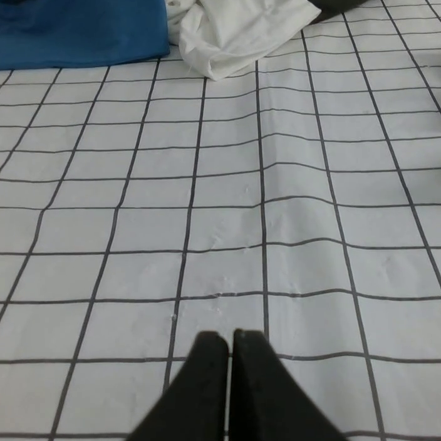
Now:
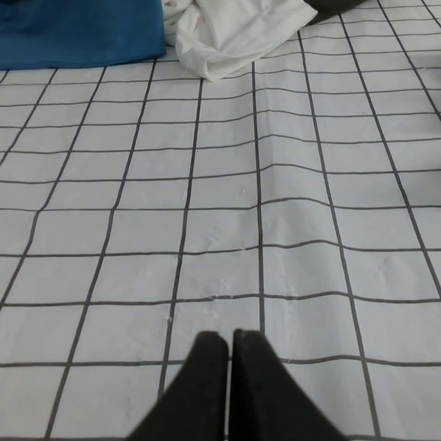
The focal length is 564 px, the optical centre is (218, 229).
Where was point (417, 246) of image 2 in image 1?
[420, 244]
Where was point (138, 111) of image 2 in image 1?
[142, 110]
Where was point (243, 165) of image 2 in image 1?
[247, 164]
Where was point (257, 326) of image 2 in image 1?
[260, 324]
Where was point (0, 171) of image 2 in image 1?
[5, 170]
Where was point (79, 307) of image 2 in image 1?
[84, 305]
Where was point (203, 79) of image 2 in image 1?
[206, 78]
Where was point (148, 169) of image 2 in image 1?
[152, 168]
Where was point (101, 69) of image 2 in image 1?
[105, 69]
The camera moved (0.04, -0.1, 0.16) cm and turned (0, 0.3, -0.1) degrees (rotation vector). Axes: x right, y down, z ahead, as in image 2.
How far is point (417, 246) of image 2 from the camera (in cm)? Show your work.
Same point in image 1: (420, 244)
Lens distortion: small
With the camera's turn undone = (420, 244) rotated by (0, -0.3, 0.1) degrees = (417, 244)
Parallax in y = 244 - 246 = -2 px, too small to triangulate
Depth by eye ≈ 32.7 cm
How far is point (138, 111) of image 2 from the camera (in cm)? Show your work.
Same point in image 1: (142, 110)
Lens distortion: small
With the camera's turn undone = (142, 110) rotated by (0, -0.3, 0.1) degrees = (139, 110)
Parallax in x = 139 - 138 = 1 px, too small to triangulate
Depth by eye ≈ 46.9 cm
